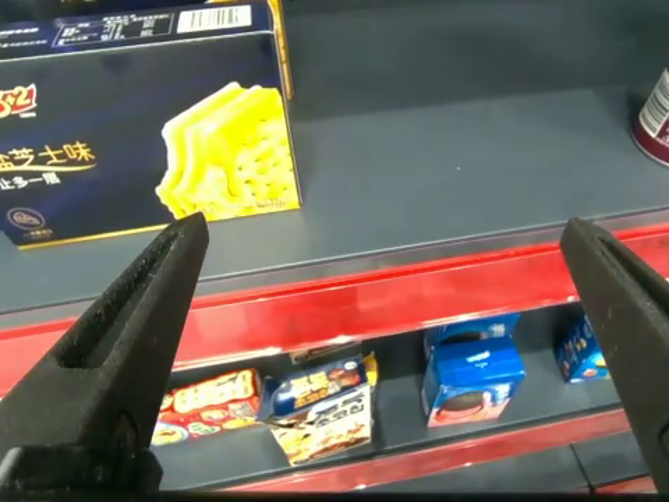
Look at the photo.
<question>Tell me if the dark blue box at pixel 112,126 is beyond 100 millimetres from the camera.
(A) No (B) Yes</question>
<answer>(B)</answer>
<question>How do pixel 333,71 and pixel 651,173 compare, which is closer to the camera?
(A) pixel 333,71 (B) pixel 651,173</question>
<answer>(B)</answer>
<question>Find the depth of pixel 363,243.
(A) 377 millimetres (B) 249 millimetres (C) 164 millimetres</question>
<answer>(B)</answer>
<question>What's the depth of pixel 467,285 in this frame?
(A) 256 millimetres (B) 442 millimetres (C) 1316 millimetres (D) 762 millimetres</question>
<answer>(A)</answer>
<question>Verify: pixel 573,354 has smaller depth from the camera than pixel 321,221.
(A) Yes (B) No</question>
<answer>(B)</answer>
